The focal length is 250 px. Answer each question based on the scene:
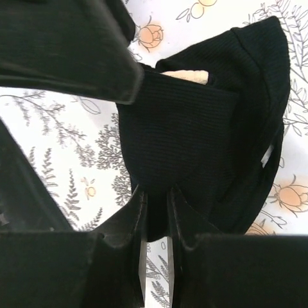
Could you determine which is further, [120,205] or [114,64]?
[120,205]

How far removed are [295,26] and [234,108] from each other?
0.061 m

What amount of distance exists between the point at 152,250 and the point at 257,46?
150 millimetres

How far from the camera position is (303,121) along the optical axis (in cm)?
13.9

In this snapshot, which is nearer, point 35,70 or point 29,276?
point 29,276

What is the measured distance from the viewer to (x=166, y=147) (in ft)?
0.404

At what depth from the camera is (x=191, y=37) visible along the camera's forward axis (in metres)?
0.163

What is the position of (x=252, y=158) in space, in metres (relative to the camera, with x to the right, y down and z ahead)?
(0.053, 0.003, 0.135)

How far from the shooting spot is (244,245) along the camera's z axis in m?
0.033

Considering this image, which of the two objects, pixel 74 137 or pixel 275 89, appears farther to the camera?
pixel 74 137

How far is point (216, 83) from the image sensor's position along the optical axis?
0.437ft

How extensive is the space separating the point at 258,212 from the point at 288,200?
0.019m

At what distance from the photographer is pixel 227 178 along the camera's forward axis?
14.0 cm

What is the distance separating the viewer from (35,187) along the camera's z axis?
23.4 cm

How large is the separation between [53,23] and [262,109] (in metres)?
0.107

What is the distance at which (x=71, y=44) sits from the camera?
2.63 inches

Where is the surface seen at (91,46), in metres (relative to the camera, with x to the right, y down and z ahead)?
(-0.017, -0.029, 0.068)
